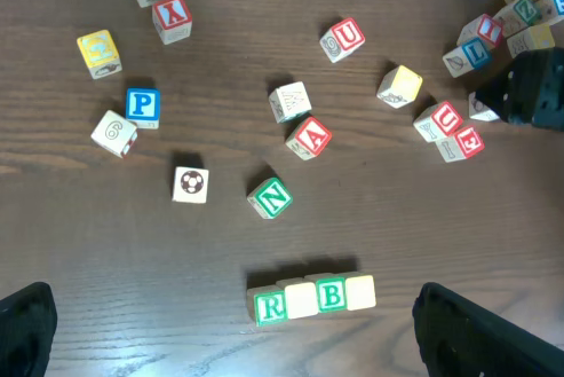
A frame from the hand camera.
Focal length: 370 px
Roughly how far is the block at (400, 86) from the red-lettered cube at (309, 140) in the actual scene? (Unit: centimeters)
about 12.3 cm
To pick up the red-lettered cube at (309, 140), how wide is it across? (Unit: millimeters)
about 39 mm
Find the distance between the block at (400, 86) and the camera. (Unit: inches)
about 15.5 in
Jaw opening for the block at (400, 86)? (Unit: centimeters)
about 3.9 cm
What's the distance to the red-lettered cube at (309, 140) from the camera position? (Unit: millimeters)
about 366 mm
